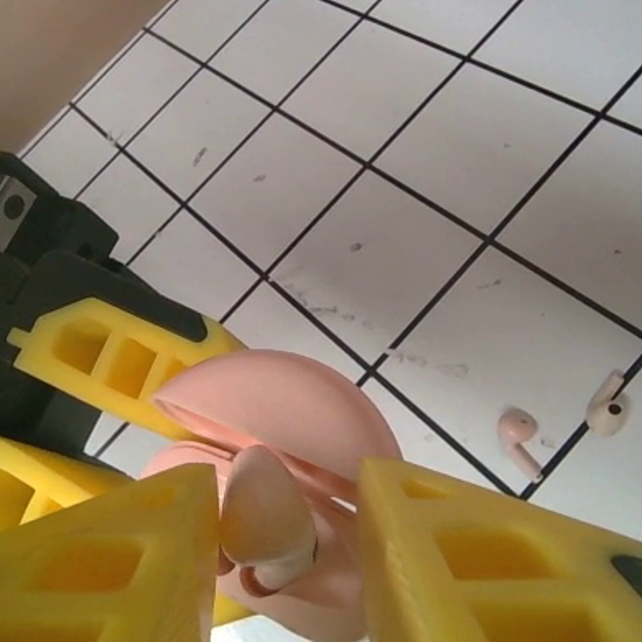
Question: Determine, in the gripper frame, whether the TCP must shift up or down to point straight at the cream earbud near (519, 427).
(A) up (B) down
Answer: (B)

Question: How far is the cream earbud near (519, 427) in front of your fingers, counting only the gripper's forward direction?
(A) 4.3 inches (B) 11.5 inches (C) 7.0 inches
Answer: (C)

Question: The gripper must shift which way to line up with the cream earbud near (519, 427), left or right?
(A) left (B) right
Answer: (B)

